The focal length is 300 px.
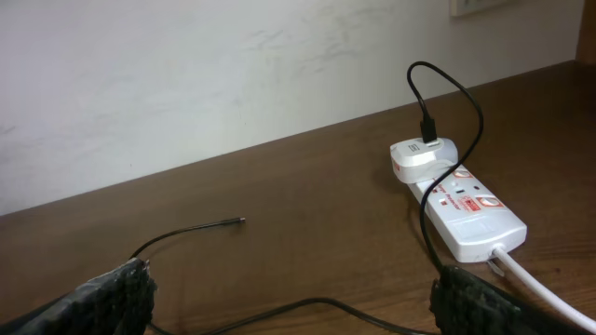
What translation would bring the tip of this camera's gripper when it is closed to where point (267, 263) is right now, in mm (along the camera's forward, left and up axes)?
(244, 31, -74)

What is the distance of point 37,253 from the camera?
49.6cm

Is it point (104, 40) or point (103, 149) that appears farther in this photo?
point (103, 149)

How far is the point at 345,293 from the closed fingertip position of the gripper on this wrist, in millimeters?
209

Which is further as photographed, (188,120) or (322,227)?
(188,120)

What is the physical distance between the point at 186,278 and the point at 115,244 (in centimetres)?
18.3

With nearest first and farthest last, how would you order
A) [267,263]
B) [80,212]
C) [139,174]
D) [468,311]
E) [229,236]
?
[468,311] < [267,263] < [229,236] < [80,212] < [139,174]

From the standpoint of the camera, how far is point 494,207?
0.291 m

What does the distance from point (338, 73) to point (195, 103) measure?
281 millimetres

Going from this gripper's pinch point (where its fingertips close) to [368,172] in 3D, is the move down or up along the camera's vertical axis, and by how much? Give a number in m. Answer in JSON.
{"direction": "up", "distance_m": 0.026}

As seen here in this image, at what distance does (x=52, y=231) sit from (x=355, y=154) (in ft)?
1.858

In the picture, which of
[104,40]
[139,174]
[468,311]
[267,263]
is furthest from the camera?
[139,174]

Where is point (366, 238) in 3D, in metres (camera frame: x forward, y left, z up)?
(0.333, -0.078, -0.080)

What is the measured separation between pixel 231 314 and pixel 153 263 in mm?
160

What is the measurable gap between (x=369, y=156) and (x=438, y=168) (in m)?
0.144

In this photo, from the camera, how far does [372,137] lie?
52.8 cm

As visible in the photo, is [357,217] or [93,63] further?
[93,63]

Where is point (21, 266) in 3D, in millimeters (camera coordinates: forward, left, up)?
(475, 434, -159)

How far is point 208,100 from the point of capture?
22.93 inches

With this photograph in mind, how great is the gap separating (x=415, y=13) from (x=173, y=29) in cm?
42.1

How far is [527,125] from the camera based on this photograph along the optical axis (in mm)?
435

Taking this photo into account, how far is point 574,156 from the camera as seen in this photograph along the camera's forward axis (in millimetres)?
356

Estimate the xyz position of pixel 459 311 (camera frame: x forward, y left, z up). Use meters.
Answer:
(0.082, -0.045, -0.040)

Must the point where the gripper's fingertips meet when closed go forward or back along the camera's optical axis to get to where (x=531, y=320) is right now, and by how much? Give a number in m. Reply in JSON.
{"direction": "back", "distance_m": 0.036}

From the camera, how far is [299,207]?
1.359 ft

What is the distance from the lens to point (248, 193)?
0.481m

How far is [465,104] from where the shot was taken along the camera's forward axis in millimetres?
541
